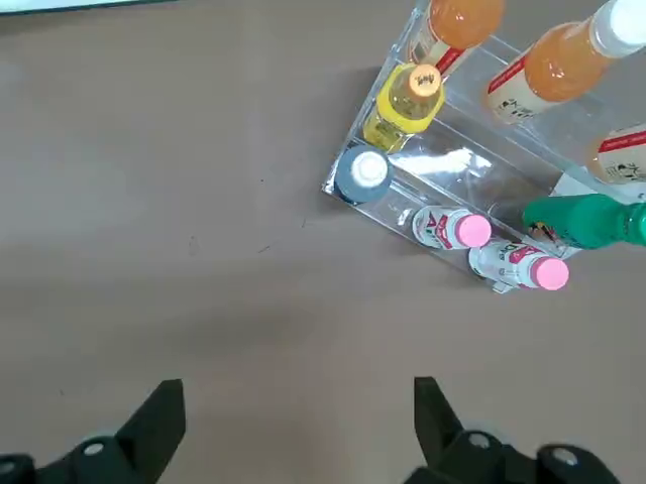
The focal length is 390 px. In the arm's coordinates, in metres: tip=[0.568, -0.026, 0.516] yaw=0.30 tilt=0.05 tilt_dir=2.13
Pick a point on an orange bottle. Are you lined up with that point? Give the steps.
Orange bottle: pixel (570, 57)
Going straight down, the gripper lands at: (324, 256)
Offset right in the picture ≈ 0.201 m
Offset up in the picture ≈ 0.189 m
Picture right, in the arm's axes = (cos(yaw), sin(yaw)) = (cos(0.30), sin(0.30)) = (0.955, 0.296)
Picture up, in the arm's axes = (-sin(yaw), cos(yaw)) = (-0.296, 0.955)
Move = offset right * picture right + offset up * picture up = 0.201 * (0.955, 0.296) + 0.189 * (-0.296, 0.955) = (0.136, 0.240) m
New position = tip + move = (0.568, -0.026) + (0.136, 0.240) = (0.704, 0.214) m
Length of the move = sqrt(0.136^2 + 0.240^2) = 0.276 m
Lined up (within 0.02 m)? 0.276 >= 0.02, so no
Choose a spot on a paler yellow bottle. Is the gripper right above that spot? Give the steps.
Paler yellow bottle: pixel (411, 96)
Going straight down, the gripper lands at: (324, 256)
Offset right in the picture ≈ 0.084 m
Offset up in the picture ≈ 0.172 m
Picture right, in the arm's axes = (cos(yaw), sin(yaw)) = (cos(0.30), sin(0.30)) = (0.955, 0.296)
Picture up, in the arm's axes = (-sin(yaw), cos(yaw)) = (-0.296, 0.955)
Move = offset right * picture right + offset up * picture up = 0.084 * (0.955, 0.296) + 0.172 * (-0.296, 0.955) = (0.029, 0.189) m
New position = tip + move = (0.568, -0.026) + (0.029, 0.189) = (0.597, 0.163) m
Length of the move = sqrt(0.029^2 + 0.189^2) = 0.191 m
Lined up (within 0.02 m)? 0.191 >= 0.02, so no
